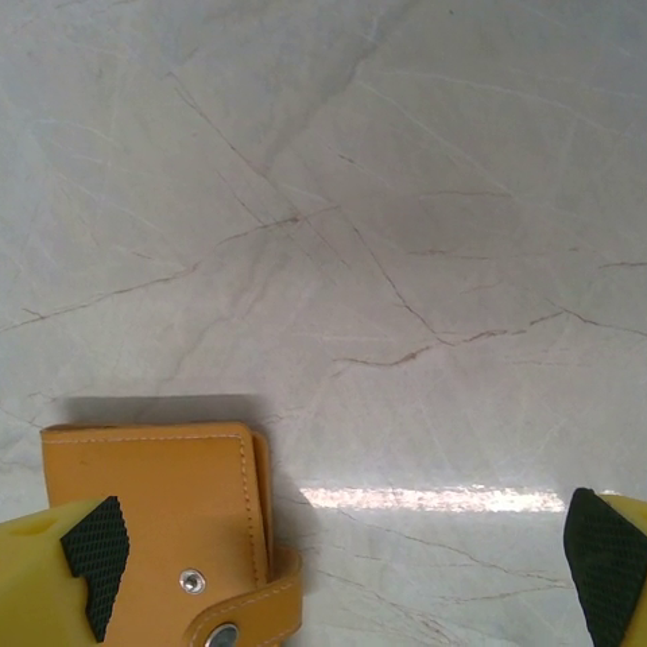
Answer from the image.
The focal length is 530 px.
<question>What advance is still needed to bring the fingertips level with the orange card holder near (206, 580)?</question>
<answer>about 5 cm</answer>
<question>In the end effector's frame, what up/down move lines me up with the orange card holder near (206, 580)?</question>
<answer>8 cm down</answer>
